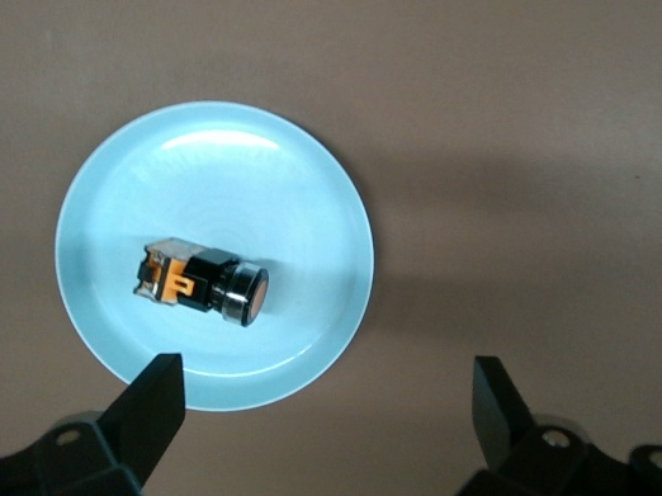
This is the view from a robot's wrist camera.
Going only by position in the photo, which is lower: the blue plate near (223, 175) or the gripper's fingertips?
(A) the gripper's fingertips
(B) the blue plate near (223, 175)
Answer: A
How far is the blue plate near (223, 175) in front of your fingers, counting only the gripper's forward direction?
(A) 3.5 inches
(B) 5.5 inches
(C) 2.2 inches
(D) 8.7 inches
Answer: B
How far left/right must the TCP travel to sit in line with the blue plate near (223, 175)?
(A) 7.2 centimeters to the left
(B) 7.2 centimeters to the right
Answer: A
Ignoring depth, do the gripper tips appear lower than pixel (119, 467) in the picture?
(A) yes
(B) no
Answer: B
